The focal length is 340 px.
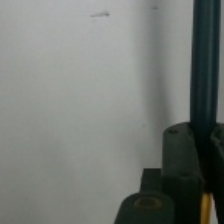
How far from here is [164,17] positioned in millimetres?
116

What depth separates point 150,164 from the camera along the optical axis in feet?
0.41

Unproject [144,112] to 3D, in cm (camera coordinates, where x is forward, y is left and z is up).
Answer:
(12.3, -1.2, 0.0)

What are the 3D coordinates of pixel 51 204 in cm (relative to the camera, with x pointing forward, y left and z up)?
(13.2, 2.2, -3.5)

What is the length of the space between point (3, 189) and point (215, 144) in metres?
0.09

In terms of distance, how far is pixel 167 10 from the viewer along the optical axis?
11.6 centimetres

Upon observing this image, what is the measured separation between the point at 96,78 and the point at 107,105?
10 mm

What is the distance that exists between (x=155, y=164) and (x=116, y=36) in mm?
49

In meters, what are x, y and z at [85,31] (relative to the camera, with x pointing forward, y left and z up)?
(0.119, 0.008, 0.027)

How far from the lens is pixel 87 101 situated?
12.3 centimetres

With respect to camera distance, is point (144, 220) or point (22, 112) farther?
point (22, 112)

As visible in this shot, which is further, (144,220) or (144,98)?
(144,98)

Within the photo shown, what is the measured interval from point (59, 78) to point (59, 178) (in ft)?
0.12

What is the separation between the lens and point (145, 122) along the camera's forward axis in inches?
4.87

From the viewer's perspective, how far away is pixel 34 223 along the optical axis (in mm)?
134

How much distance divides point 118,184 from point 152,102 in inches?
1.35

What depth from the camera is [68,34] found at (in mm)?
119

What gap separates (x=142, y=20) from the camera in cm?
11.7

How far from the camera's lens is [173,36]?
117mm
